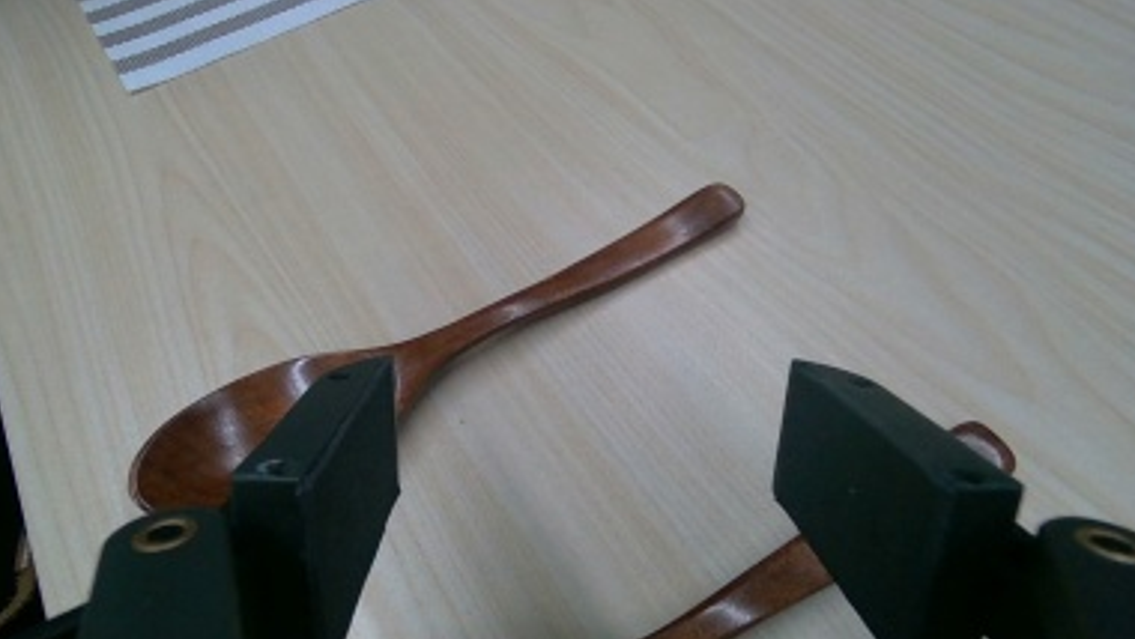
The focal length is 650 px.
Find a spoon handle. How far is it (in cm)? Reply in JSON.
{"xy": [700, 216], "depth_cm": 19.9}
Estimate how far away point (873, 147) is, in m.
0.218
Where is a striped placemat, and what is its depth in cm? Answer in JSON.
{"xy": [168, 31], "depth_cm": 27.8}
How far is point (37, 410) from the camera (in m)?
0.183
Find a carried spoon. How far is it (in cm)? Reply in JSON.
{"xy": [207, 437], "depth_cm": 16.2}
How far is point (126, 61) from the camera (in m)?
0.269
